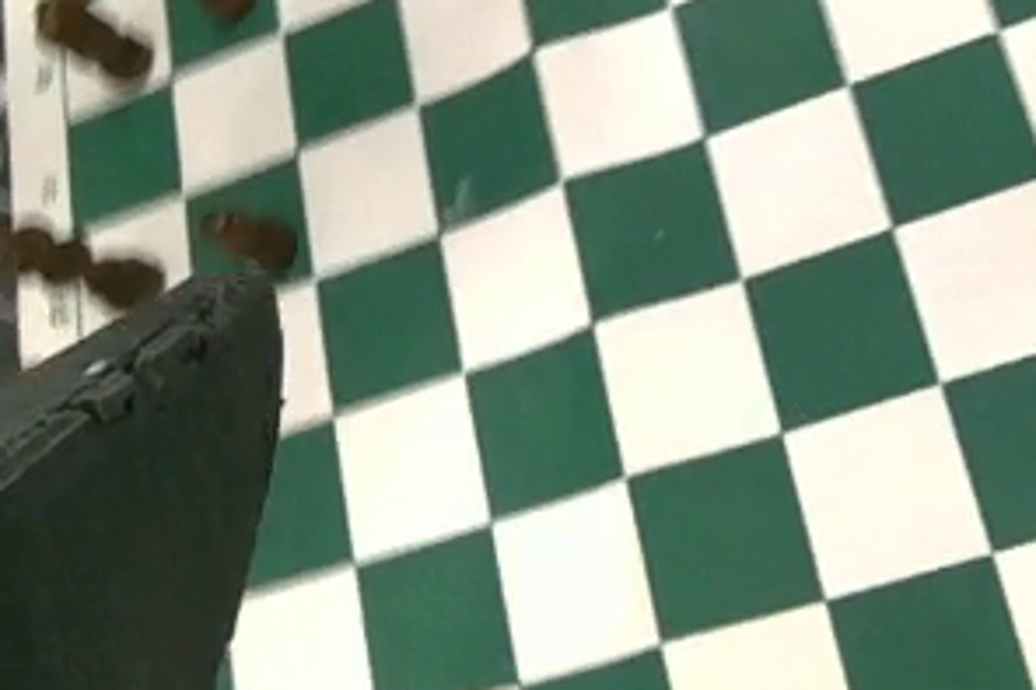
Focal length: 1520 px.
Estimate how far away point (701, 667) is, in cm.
32.5
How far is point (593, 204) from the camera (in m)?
0.371
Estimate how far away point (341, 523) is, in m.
0.367
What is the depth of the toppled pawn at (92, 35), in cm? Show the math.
Physical size ≈ 3.6 cm
Edges: (40, 5), (149, 68)
Size in pixels = √((149 - 40)² + (68 - 5)²) = 126 px
Depth = focal length × physical size / size in pixels = 1520 × 3.6 / 126 = 43.4 cm
